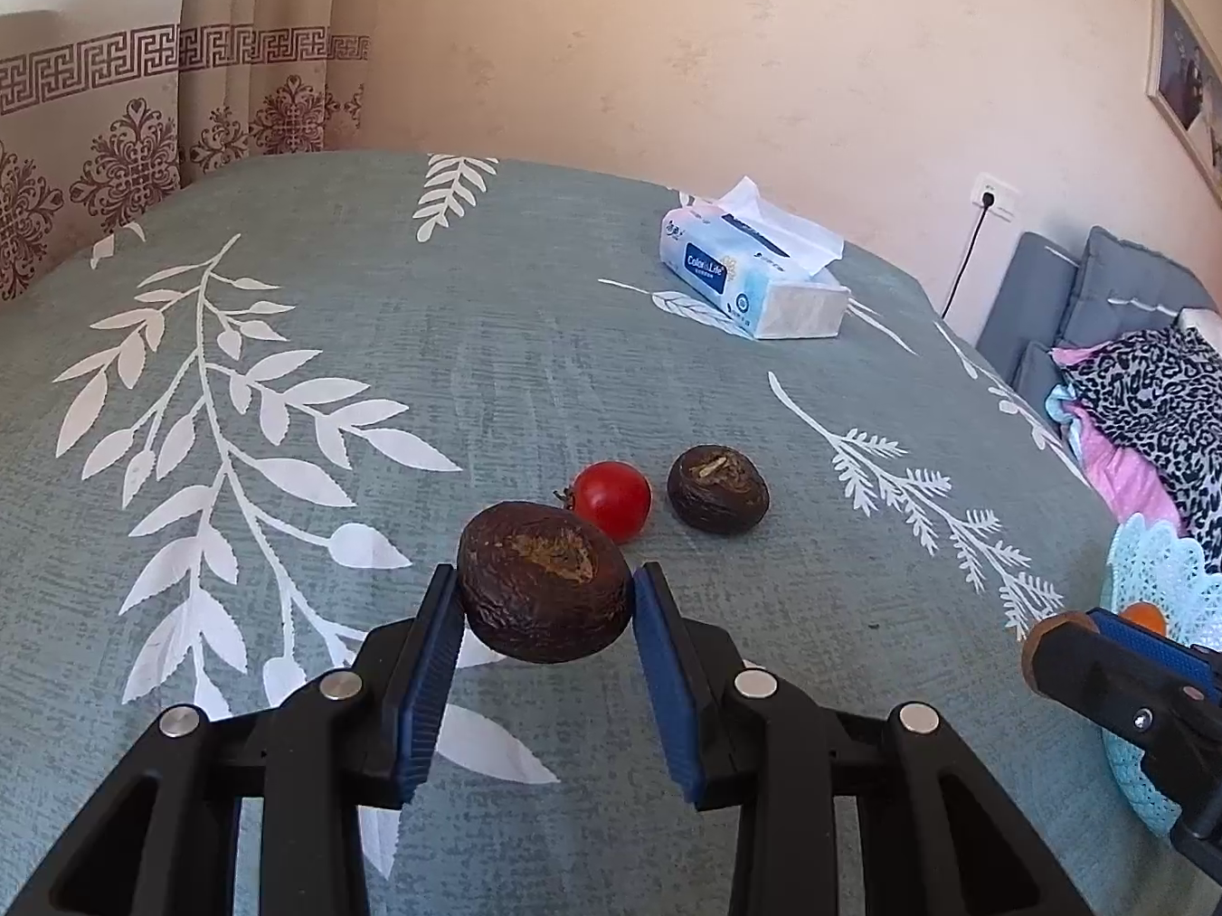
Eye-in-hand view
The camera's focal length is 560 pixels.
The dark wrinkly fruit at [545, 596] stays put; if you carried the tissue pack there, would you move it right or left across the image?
left

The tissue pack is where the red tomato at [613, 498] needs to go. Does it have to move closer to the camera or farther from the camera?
farther

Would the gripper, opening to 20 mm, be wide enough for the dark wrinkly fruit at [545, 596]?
no

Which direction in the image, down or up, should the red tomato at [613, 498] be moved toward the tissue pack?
up

